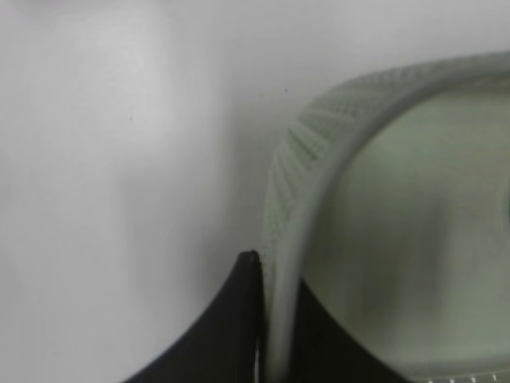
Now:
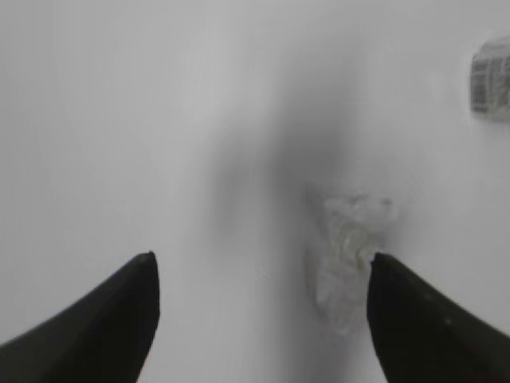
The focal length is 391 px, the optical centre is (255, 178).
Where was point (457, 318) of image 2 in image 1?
on the gripper
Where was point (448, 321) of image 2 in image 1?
on the gripper
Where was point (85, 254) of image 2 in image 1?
out of view
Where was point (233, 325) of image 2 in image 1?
out of view
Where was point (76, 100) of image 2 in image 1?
out of view
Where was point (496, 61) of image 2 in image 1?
out of view
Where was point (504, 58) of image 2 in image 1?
out of view
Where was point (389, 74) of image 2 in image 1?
out of view
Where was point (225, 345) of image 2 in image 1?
out of view
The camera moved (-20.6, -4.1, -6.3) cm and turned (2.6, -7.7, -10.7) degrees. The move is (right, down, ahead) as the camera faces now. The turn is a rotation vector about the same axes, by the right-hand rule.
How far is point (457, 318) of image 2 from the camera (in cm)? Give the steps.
Match in image 1: it moves with the camera, so can't triangulate
Depth by eye: about 8.2 cm
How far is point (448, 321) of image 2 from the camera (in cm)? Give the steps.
Match in image 1: it moves with the camera, so can't triangulate
Depth by eye: about 8.1 cm
